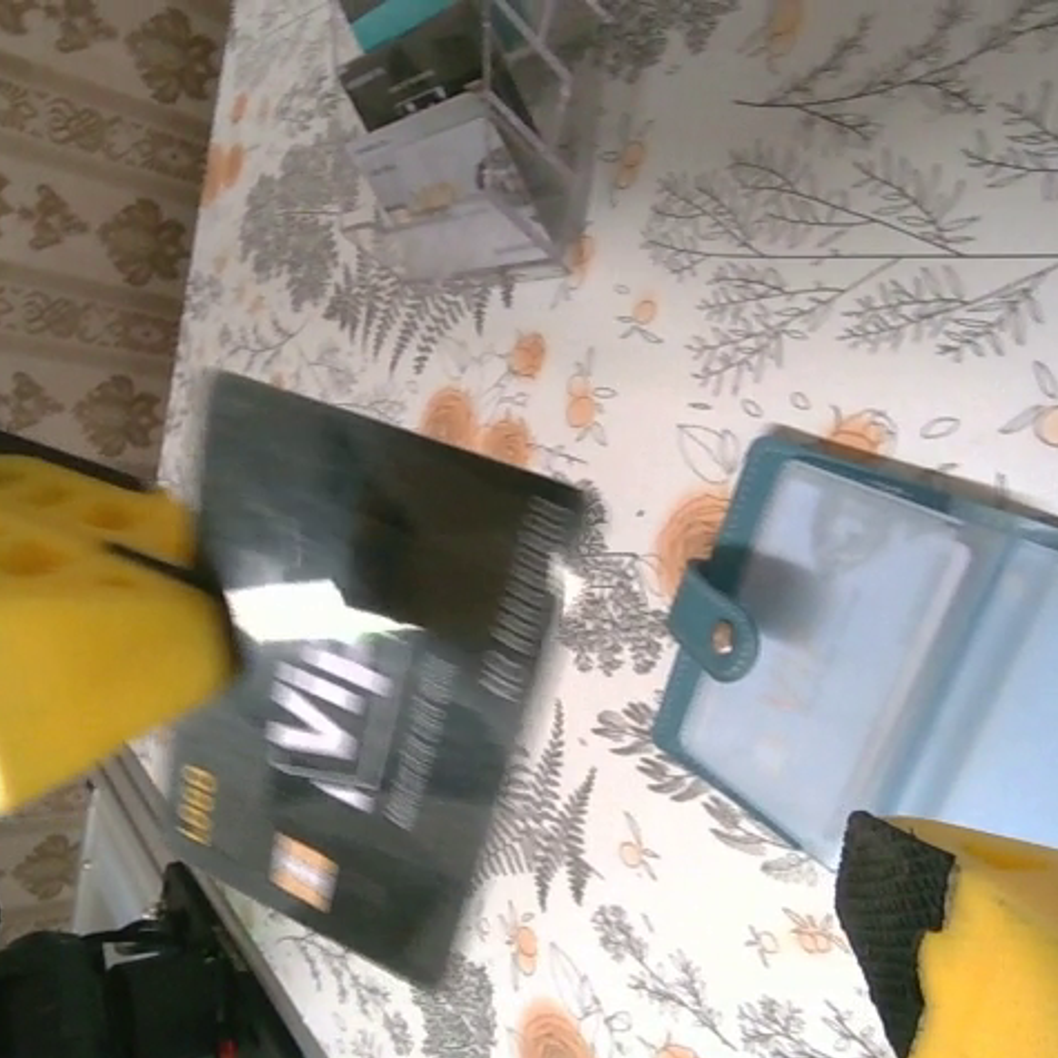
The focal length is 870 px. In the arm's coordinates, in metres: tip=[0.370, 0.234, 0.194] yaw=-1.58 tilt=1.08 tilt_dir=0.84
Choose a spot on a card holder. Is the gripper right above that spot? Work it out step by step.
Card holder: at (892, 644)
Where the gripper would land: (1042, 766)
Gap right in the image ≈ -0.029 m
Gap up in the image ≈ 0.029 m
Image right, in the arm's axes = (cos(yaw), sin(yaw)) = (cos(-1.58), sin(-1.58)) = (-0.009, -1.000)
Image up, in the arm's axes = (-sin(yaw), cos(yaw)) = (1.000, -0.009)
Move = gap right × image right + gap up × image up = -0.029 × (-0.009, -1.000) + 0.029 × (1.000, -0.009) = (0.029, 0.029) m
Goal = tip + move = (0.370, 0.234) + (0.029, 0.029) = (0.399, 0.263) m
Length of the move = √(0.029² + 0.029²) = 0.041 m
Lined up (within 0.02 m)? 0.041 ≥ 0.02, so no
